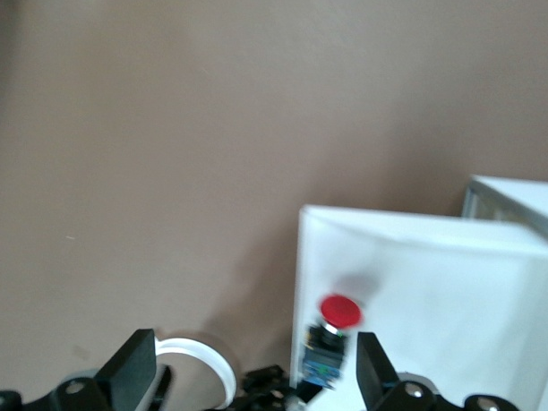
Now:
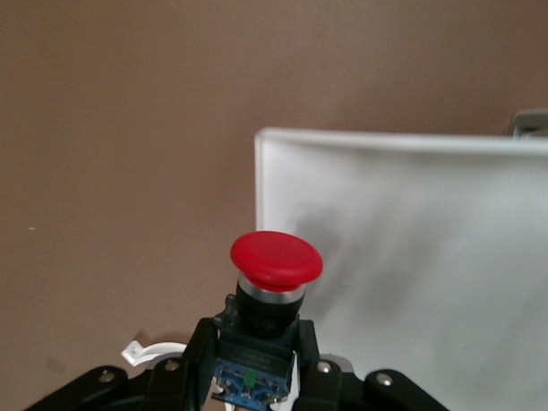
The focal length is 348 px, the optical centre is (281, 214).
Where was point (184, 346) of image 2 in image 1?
[194, 341]
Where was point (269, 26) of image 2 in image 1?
[282, 94]
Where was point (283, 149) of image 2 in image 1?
moved
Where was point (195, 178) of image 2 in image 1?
[213, 207]
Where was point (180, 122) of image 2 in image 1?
[204, 162]
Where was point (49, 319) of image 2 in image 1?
[78, 314]
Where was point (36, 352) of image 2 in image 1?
[64, 341]
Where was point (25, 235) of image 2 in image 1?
[63, 243]
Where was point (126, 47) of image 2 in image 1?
[163, 100]
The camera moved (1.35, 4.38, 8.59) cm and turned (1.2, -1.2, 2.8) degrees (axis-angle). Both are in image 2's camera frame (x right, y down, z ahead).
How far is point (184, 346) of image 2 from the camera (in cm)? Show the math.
Match in image 1: (194, 341)
Lens distortion: small
With the camera's turn undone = (194, 341) rotated by (-1.2, 1.2, -2.8) degrees = (208, 353)
Parallax in x = 208 - 184 = 24 px
Pixels from centre = 208 - 281 = -73 px
Depth = (focal length * move right - pixels from centre * move ahead) / parallax = (348 * 1.35 - (-73) * 8.59) / 24 = (469.8 - (-627.07)) / 24 = 1096.87 / 24 = 45.7 cm
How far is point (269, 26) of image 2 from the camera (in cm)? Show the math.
Match in image 1: (282, 94)
Lens distortion: small
With the camera's turn undone = (282, 94) rotated by (-1.2, 1.2, -2.8) degrees = (284, 102)
Parallax in y = 102 - 26 = 76 px
Pixels from centre = 102 - 214 = -112 px
Depth = (focal length * move down - pixels from centre * move ahead) / parallax = (348 * 4.38 - (-112) * 8.59) / 76 = (1524.24 - (-962.08)) / 76 = 2486.32 / 76 = 32.7 cm
